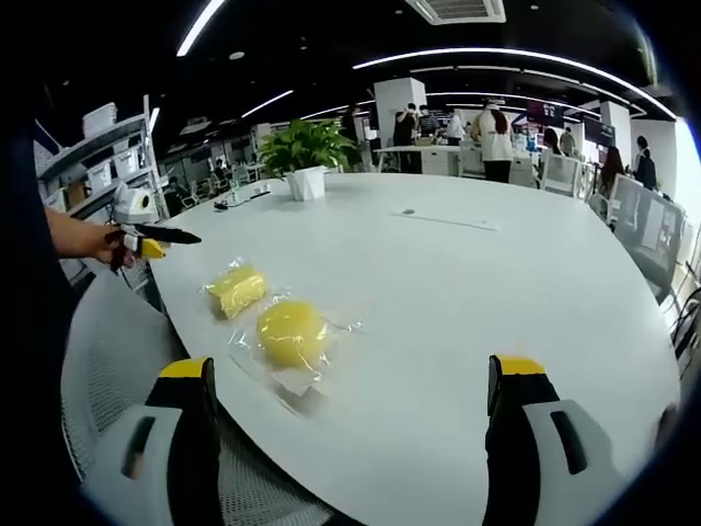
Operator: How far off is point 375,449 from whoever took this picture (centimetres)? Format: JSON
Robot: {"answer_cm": 14.6}
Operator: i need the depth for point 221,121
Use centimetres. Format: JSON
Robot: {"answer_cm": 489.9}
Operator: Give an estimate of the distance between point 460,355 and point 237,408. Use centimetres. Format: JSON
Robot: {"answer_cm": 25.2}
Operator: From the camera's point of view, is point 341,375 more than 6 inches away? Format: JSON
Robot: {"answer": true}
